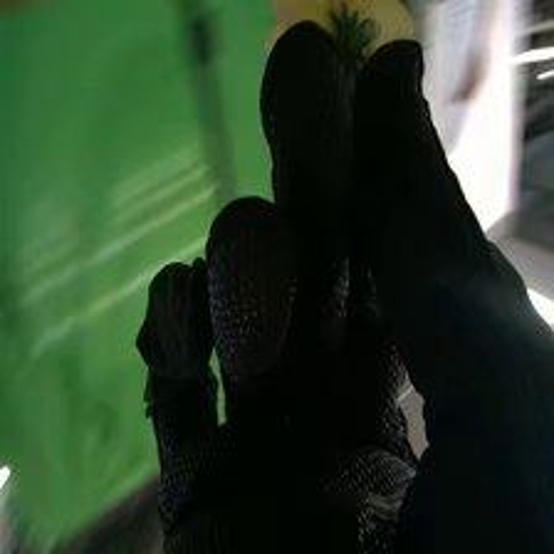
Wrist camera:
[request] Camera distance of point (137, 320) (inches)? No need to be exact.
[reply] Depth: 48 in.
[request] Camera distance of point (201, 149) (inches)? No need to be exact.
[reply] Depth: 47 in.
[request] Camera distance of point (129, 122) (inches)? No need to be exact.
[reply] Depth: 43 in.
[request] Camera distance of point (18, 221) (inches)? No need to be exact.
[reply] Depth: 40 in.
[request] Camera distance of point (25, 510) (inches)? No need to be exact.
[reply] Depth: 46 in.
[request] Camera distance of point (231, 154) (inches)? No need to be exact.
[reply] Depth: 47 in.
